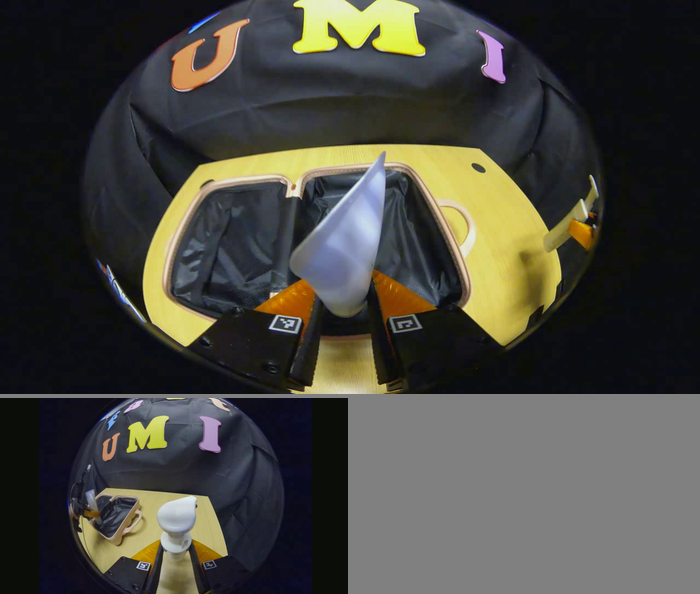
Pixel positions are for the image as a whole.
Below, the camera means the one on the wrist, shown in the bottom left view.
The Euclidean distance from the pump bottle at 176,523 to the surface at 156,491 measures 721 mm.
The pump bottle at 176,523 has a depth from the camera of 78 mm.
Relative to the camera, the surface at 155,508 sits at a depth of 559 mm.
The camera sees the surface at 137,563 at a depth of 61 mm.
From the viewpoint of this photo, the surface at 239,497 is 718 mm away.
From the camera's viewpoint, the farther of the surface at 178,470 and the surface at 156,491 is the surface at 156,491.
